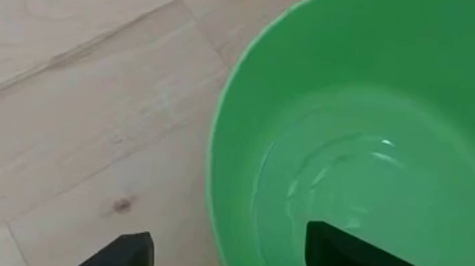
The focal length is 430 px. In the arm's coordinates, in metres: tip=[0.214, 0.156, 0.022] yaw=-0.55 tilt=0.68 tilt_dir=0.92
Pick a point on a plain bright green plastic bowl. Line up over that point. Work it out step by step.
Plain bright green plastic bowl: pixel (411, 125)
Where the gripper would land: (206, 255)
Gap right in the picture ≈ 0.074 m
Gap up in the picture ≈ 0.047 m
Picture right, in the arm's axes = (cos(yaw), sin(yaw)) = (cos(-0.55), sin(-0.55)) = (0.853, -0.523)
Picture up, in the arm's axes = (-sin(yaw), cos(yaw)) = (0.523, 0.853)
Move = gap right × picture right + gap up × picture up = 0.074 × (0.853, -0.523) + 0.047 × (0.523, 0.853) = (0.088, 0.001) m
New position = tip + move = (0.214, 0.156) + (0.088, 0.001) = (0.302, 0.157) m
Distance to move = √(0.088² + 0.001²) = 0.088 m
Already lined up (within 0.02 m)? 0.088 ≥ 0.02, so no
